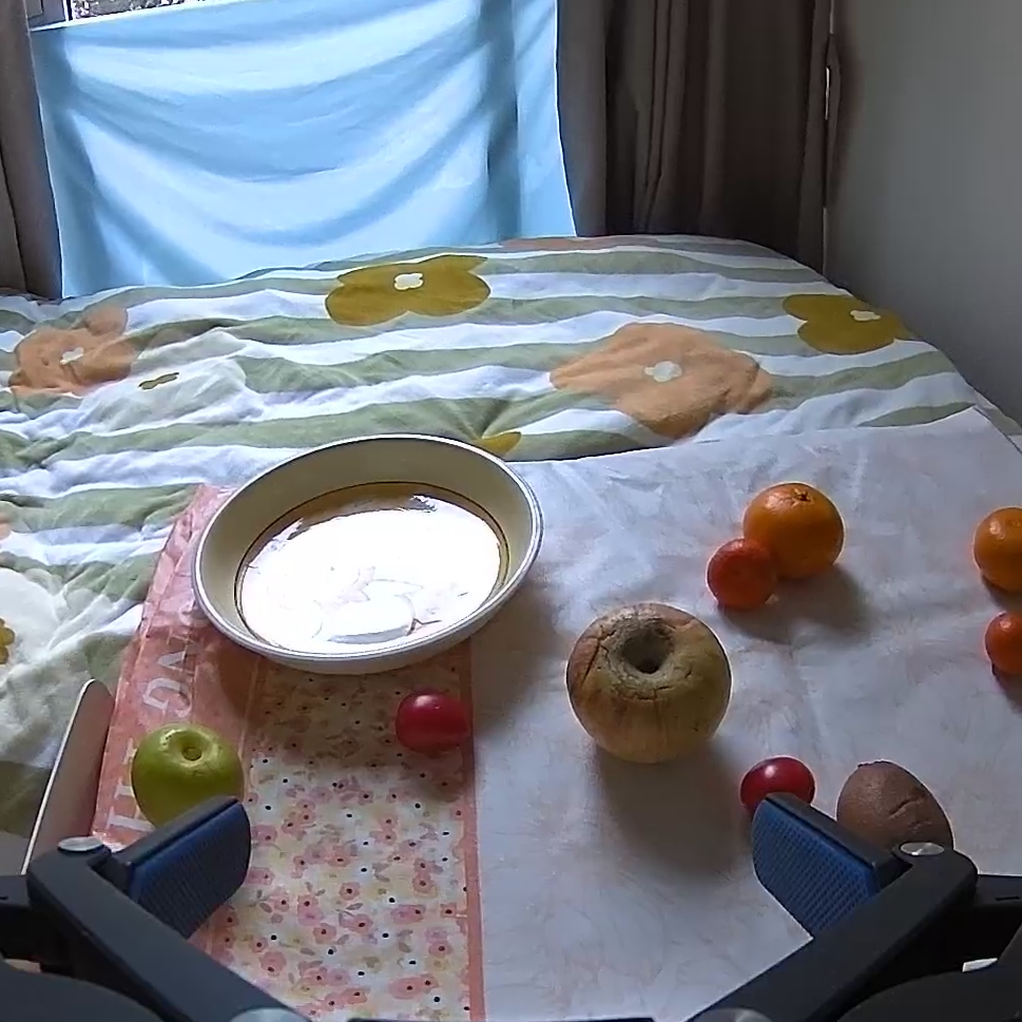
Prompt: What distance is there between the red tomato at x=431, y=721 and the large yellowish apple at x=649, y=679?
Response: 10 centimetres

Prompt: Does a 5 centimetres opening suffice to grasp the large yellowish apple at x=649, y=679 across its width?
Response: nope

